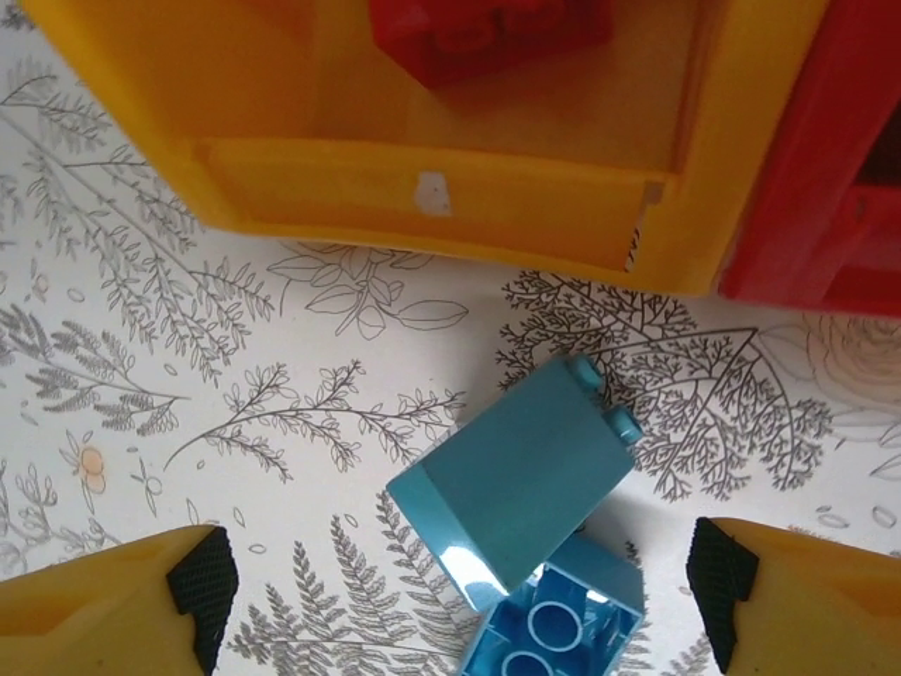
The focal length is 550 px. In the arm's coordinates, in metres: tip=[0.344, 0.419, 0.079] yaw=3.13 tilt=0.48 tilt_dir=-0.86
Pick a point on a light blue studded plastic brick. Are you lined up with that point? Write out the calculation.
Light blue studded plastic brick: at (496, 499)
Where the gripper would land: (485, 513)
Gap right in the picture: about 0.001 m
Gap up in the picture: about 0.002 m
Picture right, in the arm's axes = (cos(yaw), sin(yaw)) = (cos(3.13), sin(3.13)) = (-1.000, 0.012)
Picture up, in the arm's axes = (-sin(yaw), cos(yaw)) = (-0.012, -1.000)
Move = gap right * picture right + gap up * picture up = 0.001 * (-1.000, 0.012) + 0.002 * (-0.012, -1.000) = (-0.001, -0.002) m
Goal = tip + move = (0.344, 0.419) + (-0.001, -0.002) = (0.343, 0.417) m
Length of the move = sqrt((-0.001)^2 + (-0.002)^2) = 0.002 m
Lined up (within 0.02 m)? 0.002 < 0.02, so yes
